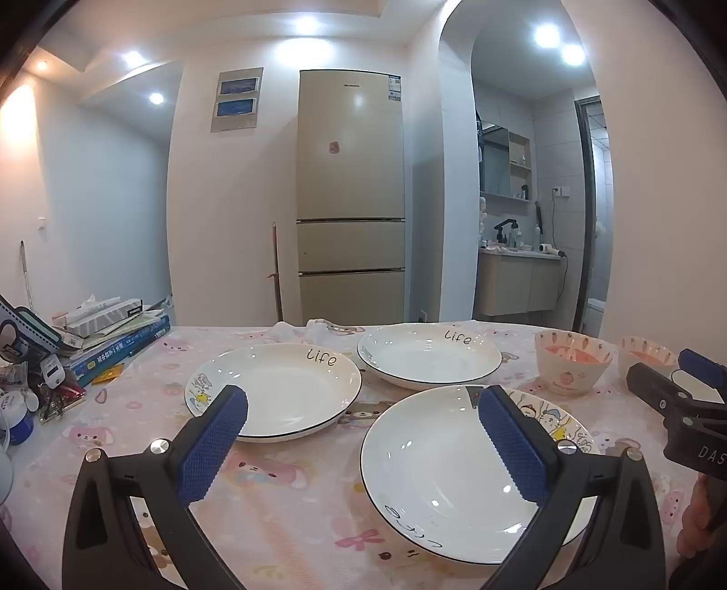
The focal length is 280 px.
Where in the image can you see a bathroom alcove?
[523,227]

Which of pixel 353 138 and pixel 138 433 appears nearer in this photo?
pixel 138 433

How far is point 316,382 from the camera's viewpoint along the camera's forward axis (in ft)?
1.082

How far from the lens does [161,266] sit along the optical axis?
301.8cm

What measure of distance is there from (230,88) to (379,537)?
219.4 centimetres

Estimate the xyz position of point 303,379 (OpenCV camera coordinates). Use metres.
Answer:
(-0.075, 0.093, 0.337)

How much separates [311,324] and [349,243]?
0.843 m

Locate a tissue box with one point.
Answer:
[106,317]

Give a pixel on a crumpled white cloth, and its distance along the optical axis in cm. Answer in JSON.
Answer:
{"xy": [309, 329], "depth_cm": 48.6}

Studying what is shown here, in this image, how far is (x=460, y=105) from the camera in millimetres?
1253

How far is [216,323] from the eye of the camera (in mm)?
1705

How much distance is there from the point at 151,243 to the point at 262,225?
2352mm

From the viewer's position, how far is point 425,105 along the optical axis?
1.412 metres

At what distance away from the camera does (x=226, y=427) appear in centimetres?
8.1

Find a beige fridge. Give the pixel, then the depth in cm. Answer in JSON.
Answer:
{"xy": [350, 200], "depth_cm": 123.3}

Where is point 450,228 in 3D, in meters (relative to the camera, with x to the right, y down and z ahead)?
(0.478, -0.423, 1.446)

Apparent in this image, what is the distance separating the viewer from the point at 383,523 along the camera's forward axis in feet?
0.491

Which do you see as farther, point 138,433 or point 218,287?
point 218,287

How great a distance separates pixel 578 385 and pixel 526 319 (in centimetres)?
230.7

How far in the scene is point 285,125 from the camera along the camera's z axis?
58.01 inches

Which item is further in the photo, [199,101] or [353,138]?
[199,101]
